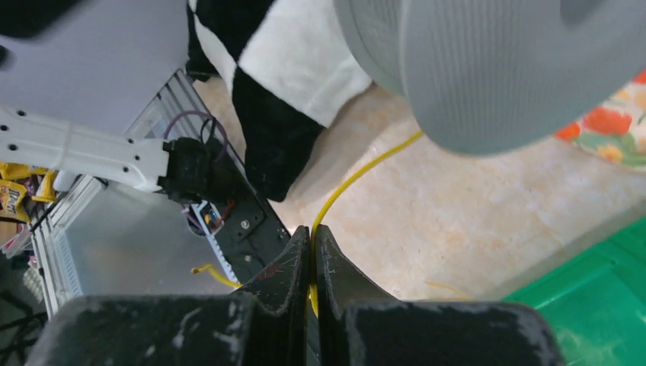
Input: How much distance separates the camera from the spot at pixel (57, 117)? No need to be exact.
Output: 0.63 m
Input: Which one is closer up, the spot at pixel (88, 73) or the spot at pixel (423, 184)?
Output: the spot at pixel (423, 184)
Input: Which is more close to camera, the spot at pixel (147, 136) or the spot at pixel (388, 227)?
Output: the spot at pixel (388, 227)
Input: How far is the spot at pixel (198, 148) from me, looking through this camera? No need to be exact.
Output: 0.46 m
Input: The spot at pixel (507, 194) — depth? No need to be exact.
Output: 0.38 m
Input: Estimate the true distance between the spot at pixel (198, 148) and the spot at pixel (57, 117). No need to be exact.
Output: 0.38 m
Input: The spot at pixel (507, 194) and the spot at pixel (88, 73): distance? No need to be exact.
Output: 0.72 m
